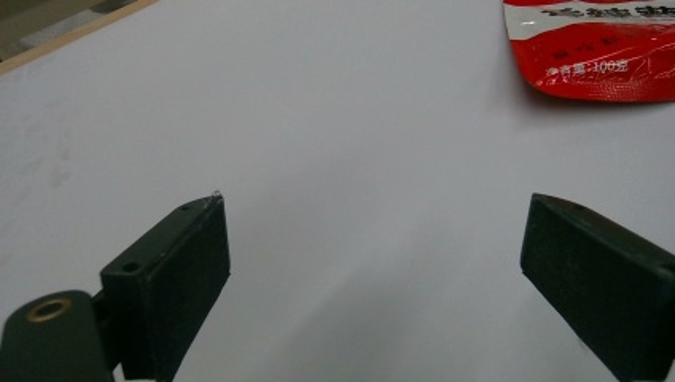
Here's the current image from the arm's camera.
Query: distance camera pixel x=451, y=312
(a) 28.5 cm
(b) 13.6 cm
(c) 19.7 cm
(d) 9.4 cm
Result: (b) 13.6 cm
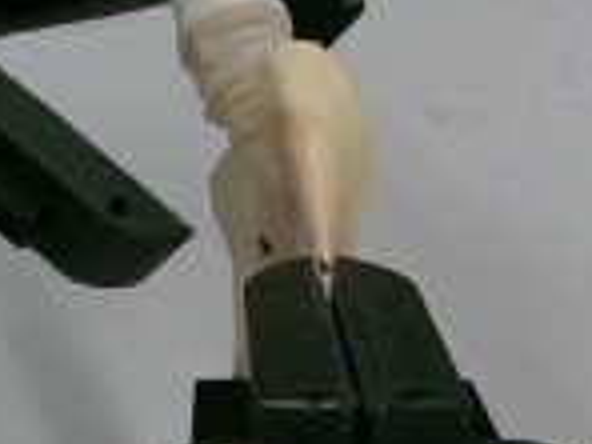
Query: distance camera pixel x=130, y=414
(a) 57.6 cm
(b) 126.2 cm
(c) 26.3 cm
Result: (c) 26.3 cm
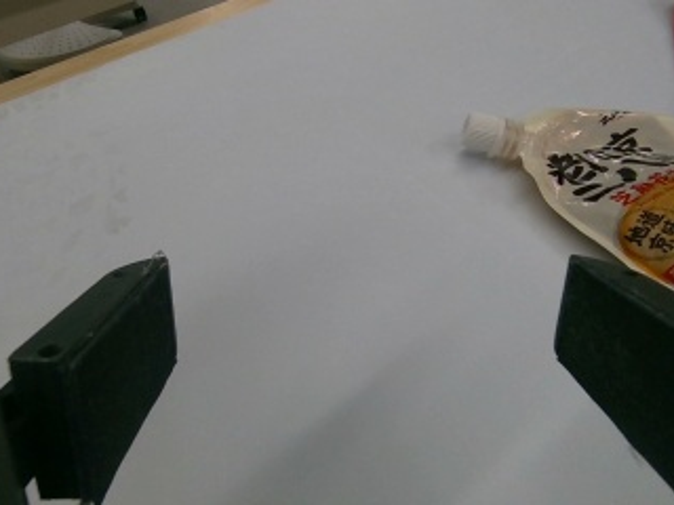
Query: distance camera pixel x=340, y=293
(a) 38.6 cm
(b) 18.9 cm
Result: (b) 18.9 cm
